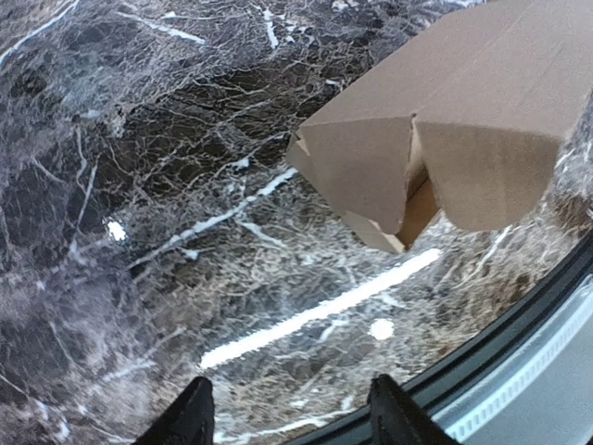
[INFO] the spot at (x=76, y=93) depth from viewpoint: 190 mm
[INFO] distance from camera to the spot at (x=59, y=109): 187 mm
[INFO] distance from camera to the spot at (x=238, y=125): 216 mm
[INFO] range to the spot at (x=73, y=191): 191 mm
[INFO] the spot at (x=238, y=125) → the spot at (x=73, y=191) length: 130 mm
[INFO] camera depth of the spot at (x=209, y=197): 212 mm
